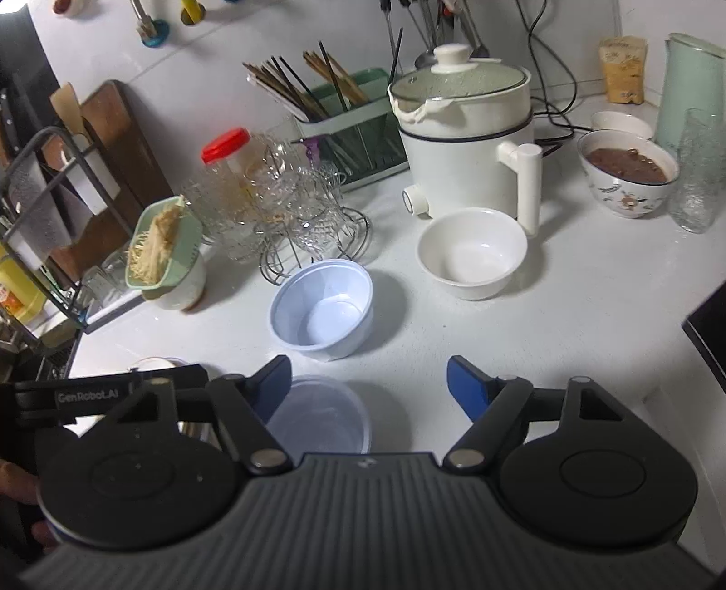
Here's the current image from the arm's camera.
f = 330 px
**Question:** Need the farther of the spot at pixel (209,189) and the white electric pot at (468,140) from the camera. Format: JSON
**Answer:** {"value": "spot at pixel (209,189)"}

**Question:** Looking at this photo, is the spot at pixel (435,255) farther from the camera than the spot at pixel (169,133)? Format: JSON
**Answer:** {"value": false}

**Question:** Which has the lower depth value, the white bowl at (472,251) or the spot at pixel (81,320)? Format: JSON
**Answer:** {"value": "white bowl at (472,251)"}

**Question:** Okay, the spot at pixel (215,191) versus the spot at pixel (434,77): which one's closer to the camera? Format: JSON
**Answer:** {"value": "spot at pixel (434,77)"}

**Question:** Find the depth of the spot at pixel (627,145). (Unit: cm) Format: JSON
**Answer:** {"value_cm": 35.9}

